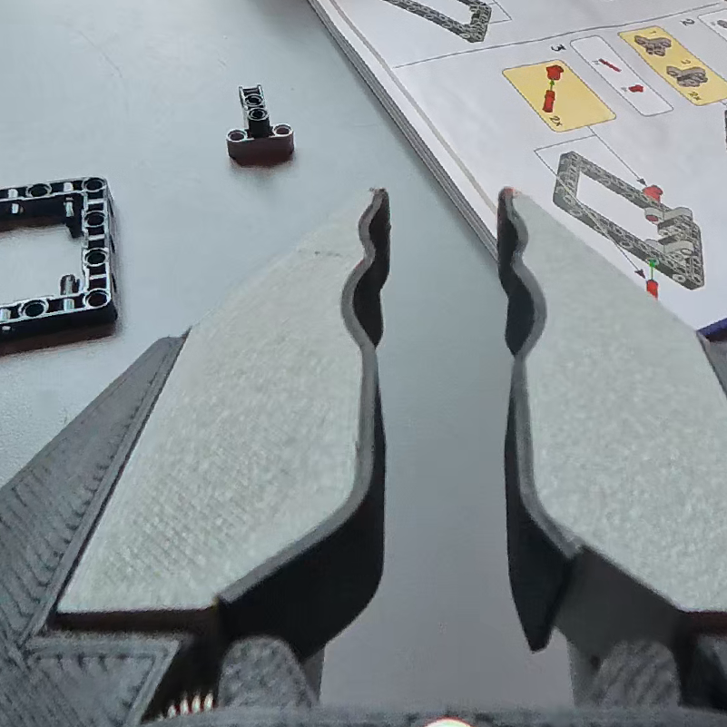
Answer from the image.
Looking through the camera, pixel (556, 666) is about 0.168 m away.
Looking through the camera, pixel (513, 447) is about 0.082 m away.
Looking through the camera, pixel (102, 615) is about 0.070 m away.
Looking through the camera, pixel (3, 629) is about 0.069 m away.
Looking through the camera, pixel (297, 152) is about 0.262 m away.
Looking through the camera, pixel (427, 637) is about 0.172 m away.
